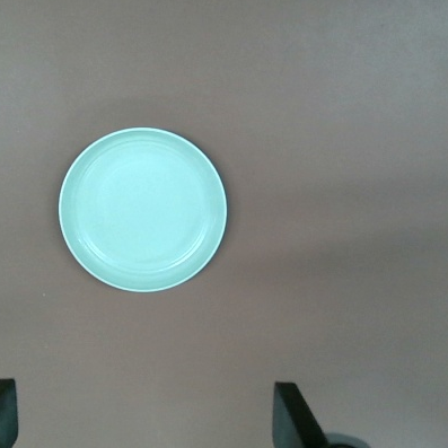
How much farther forward along the approach axis is the green plate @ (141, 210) than the fingertips in m? No need to be exact.
0.38 m
how far left right up down to get on the green plate
Report lengths in m. No need to be exact.
0.03 m left; 0.04 m up
